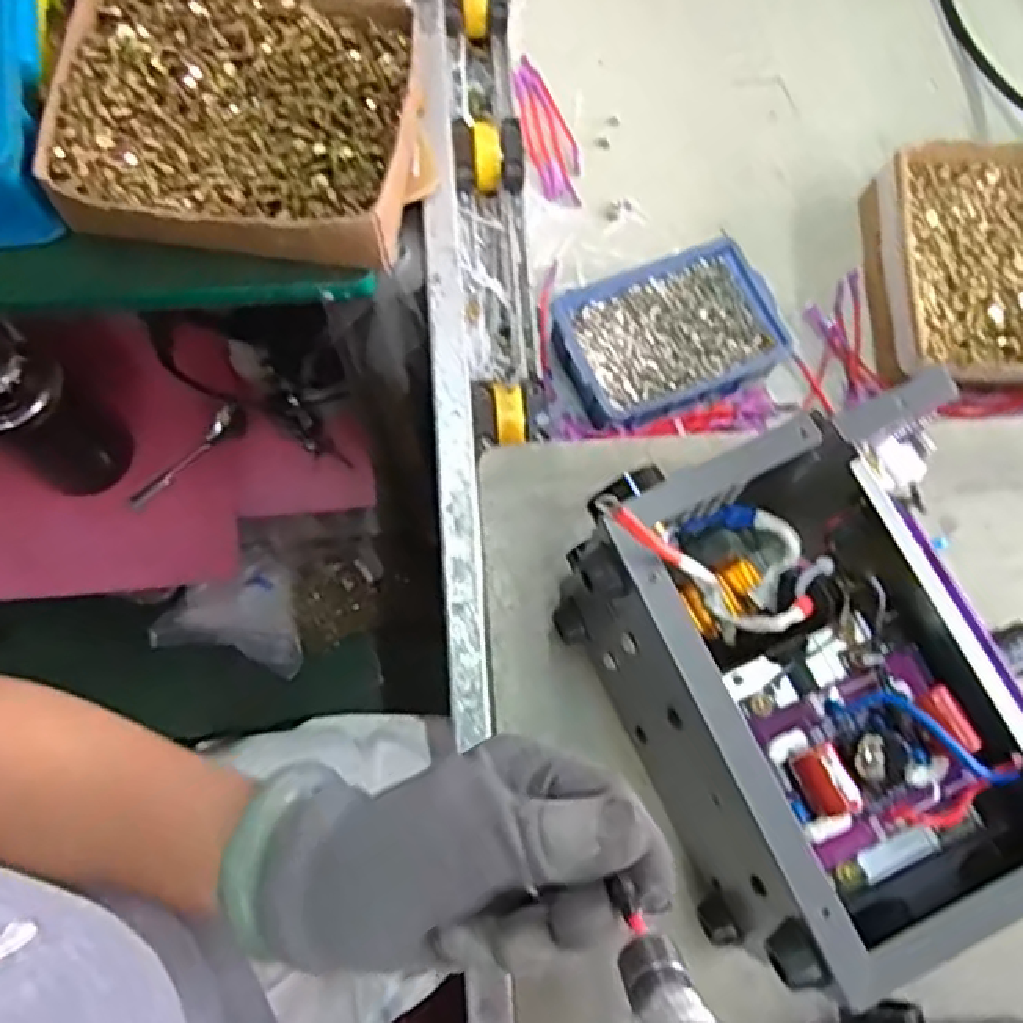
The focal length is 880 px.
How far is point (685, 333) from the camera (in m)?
0.596
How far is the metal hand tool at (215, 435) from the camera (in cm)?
92.5
